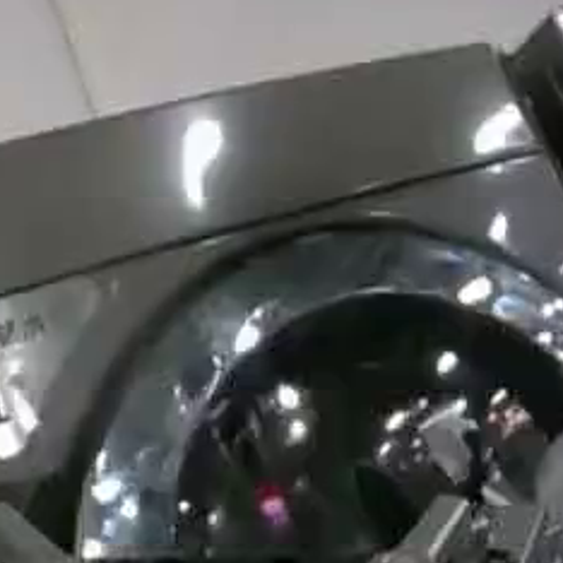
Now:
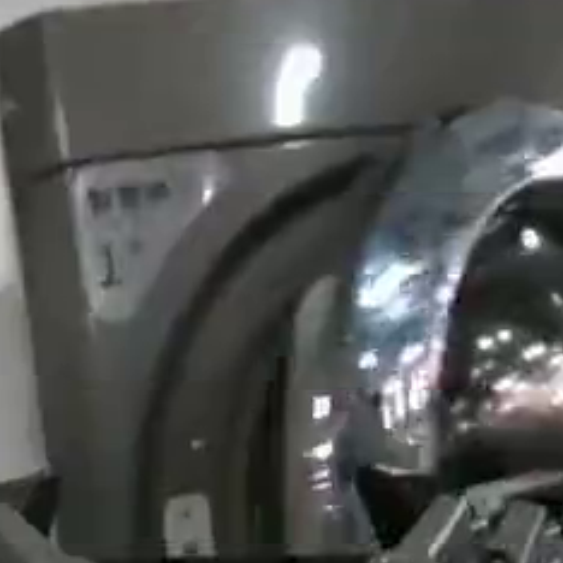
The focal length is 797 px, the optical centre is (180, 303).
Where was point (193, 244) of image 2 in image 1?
[79, 367]
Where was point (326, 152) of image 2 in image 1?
[200, 255]
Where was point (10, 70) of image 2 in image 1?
out of view
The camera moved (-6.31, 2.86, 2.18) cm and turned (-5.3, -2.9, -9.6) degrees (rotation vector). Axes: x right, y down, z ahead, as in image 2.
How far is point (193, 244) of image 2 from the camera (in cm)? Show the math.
In image 1: (79, 367)
Lens distortion: small
Without the rotation = (79, 367) rotated by (5.3, 2.9, 9.6) degrees = (117, 279)
Disparity in x = 117 - 193 = -76 px
Pixels from centre = 117 - 180 = -63 px
Depth = (focal length · move right - pixels from centre · move ahead) / disparity = (797 · (-6.31) - (-63) · 2.18) / (-76) = (-5029.07 - (-137.34)) / (-76) = -4891.73 / (-76) = 64.4 cm
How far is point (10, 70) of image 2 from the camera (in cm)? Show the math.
In image 1: out of view, so can't triangulate
Estimated depth ≈ 69.8 cm
